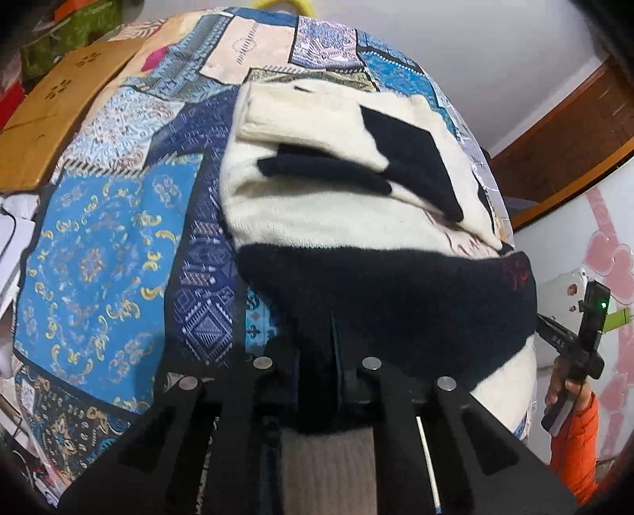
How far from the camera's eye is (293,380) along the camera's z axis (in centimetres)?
7.4

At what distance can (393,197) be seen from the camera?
0.190 m

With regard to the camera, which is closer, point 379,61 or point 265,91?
point 265,91

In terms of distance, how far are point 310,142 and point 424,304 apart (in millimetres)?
140

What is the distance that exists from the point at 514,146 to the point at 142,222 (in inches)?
101.47

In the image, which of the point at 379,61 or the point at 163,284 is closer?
the point at 163,284

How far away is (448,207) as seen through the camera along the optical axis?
20.9 cm

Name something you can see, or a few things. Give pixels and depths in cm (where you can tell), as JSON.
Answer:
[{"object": "cream-and-navy knit sweater", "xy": [337, 190], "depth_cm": 17.7}, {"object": "cardboard box", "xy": [52, 119]}, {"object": "patchwork bedspread", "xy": [99, 257]}]

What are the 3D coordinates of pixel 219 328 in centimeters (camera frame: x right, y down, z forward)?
(-5.4, 4.0, 12.1)

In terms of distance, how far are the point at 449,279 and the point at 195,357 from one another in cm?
15.3

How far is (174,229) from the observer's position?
15.0cm

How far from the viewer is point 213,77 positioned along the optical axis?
0.322 m

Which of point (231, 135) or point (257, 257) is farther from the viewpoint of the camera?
point (231, 135)

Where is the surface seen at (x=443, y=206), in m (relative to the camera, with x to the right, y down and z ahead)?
(0.119, -0.047, 0.207)

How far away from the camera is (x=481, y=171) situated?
532 millimetres

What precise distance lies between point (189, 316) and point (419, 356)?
0.129 m

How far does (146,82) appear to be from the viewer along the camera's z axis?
217 millimetres

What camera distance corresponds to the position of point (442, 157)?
9.35 inches
